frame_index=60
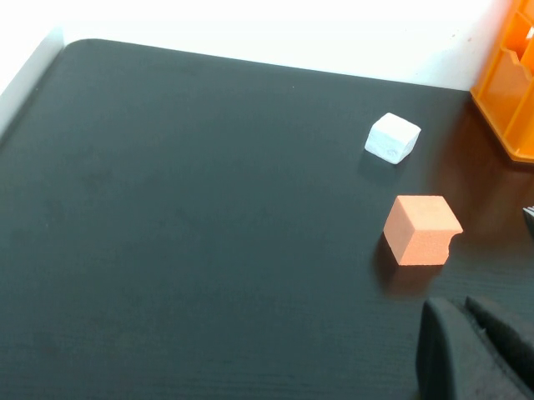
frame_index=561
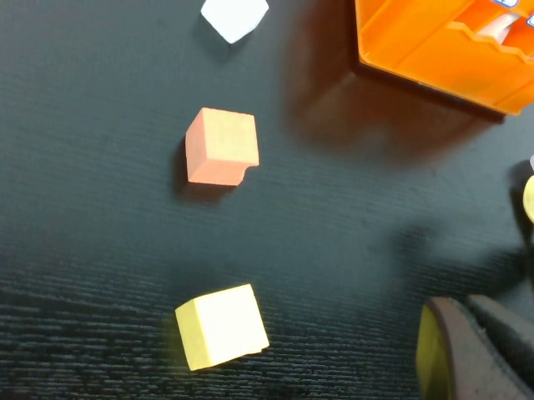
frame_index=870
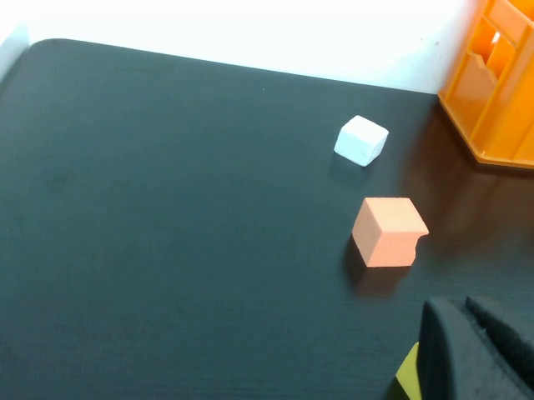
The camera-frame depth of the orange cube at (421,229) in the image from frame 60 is thirty-five centimetres.
